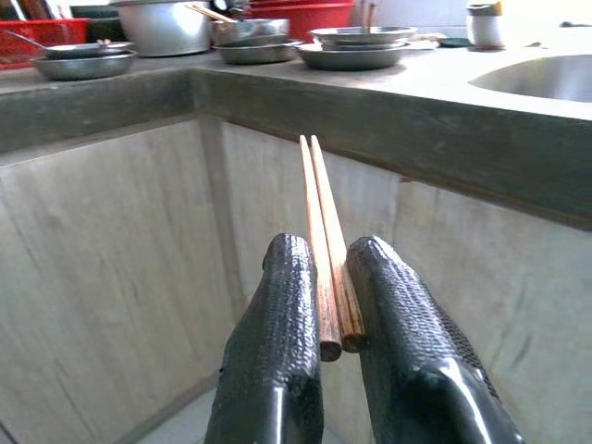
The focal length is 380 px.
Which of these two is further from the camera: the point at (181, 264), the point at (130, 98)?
The point at (181, 264)

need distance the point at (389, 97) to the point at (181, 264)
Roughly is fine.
0.53 metres

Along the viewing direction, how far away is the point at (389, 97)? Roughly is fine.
0.40 metres

